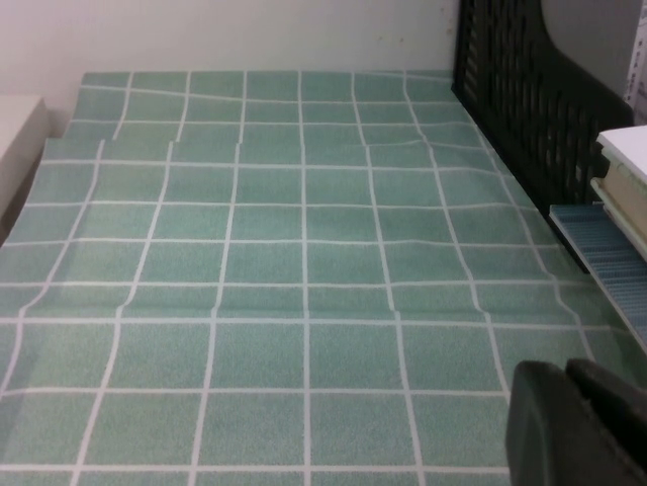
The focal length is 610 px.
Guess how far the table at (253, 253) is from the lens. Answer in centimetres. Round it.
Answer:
It's 38 cm away.
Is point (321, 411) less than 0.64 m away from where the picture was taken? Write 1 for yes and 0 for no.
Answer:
1
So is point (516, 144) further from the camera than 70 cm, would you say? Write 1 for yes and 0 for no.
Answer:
0
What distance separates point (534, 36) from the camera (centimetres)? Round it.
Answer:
I'd estimate 42 cm.
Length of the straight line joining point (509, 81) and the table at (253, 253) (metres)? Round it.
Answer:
Just about 0.24 m.
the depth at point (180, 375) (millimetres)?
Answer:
About 305 mm from the camera.
